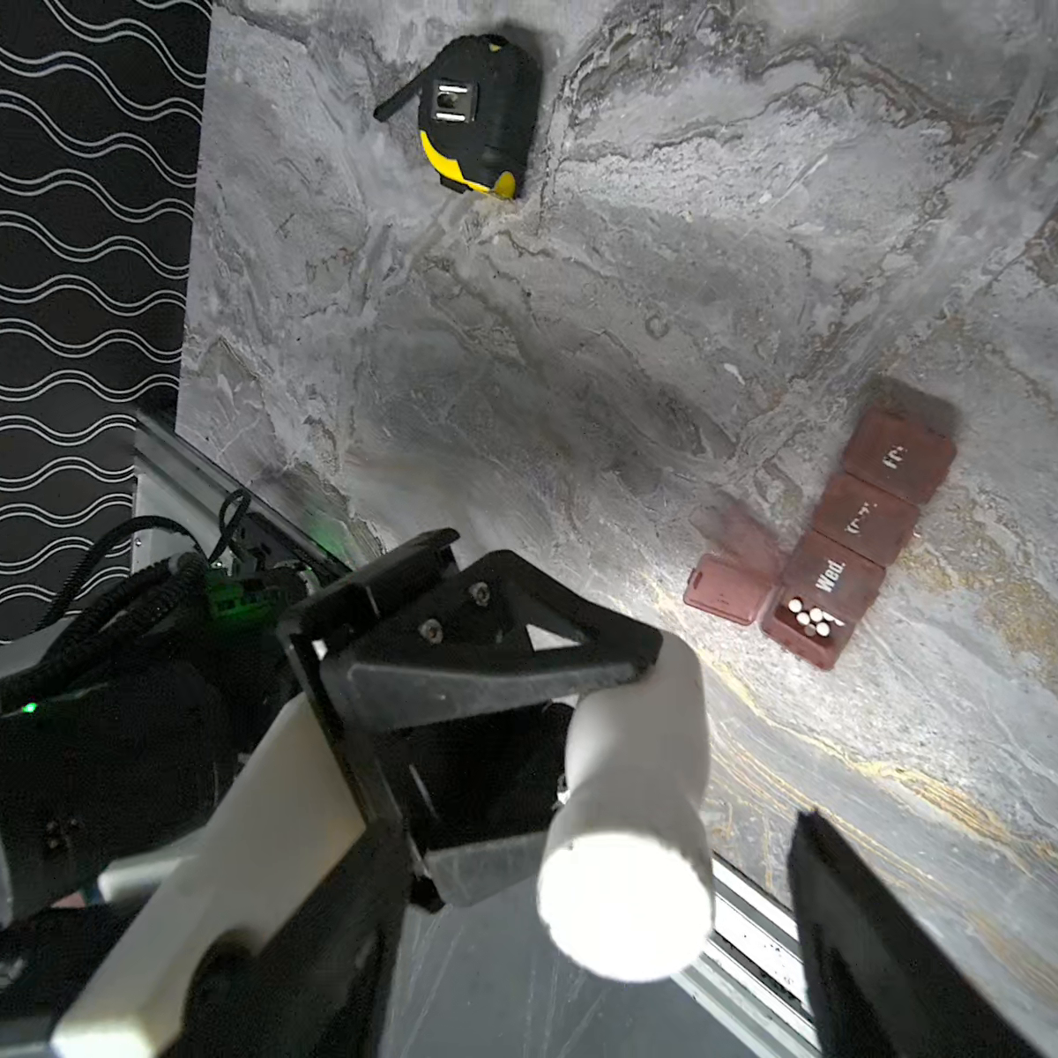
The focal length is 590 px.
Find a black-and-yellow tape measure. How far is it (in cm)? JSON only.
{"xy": [478, 85], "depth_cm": 32.6}
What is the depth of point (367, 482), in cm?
45.9
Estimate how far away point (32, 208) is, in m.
0.490
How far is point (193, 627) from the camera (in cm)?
25.7
